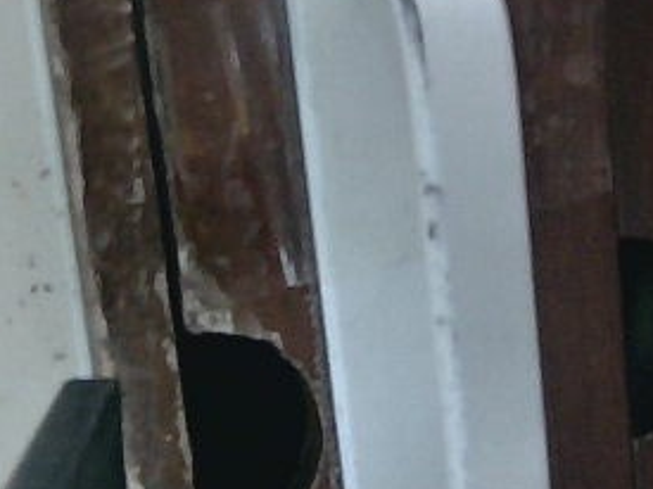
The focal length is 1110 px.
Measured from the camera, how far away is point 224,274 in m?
0.180

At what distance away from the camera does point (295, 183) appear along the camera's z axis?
7.00 inches

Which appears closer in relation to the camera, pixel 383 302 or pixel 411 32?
pixel 411 32

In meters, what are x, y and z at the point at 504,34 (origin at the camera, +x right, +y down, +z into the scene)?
(0.024, -0.028, 0.146)

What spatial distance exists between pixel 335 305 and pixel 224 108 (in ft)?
0.118

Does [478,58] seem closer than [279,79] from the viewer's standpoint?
Yes

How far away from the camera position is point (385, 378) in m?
0.182

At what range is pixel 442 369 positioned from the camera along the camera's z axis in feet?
0.514

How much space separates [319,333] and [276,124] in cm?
3.6

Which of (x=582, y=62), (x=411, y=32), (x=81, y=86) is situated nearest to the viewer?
(x=411, y=32)

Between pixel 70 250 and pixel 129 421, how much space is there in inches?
1.13

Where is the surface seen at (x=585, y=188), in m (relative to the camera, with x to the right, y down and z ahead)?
(0.046, -0.010, 0.196)

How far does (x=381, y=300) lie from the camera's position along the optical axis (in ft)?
0.585

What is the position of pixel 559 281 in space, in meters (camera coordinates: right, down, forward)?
(0.041, 0.006, 0.199)

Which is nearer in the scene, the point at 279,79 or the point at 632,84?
the point at 279,79

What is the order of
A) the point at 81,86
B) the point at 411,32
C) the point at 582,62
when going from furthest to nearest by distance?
the point at 582,62, the point at 81,86, the point at 411,32

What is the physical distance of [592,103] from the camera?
0.193 meters

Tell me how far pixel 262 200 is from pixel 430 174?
3.9 centimetres

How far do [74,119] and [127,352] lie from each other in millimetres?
38

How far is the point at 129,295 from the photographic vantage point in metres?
0.177

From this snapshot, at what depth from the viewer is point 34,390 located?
0.181m

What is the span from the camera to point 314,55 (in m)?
0.170
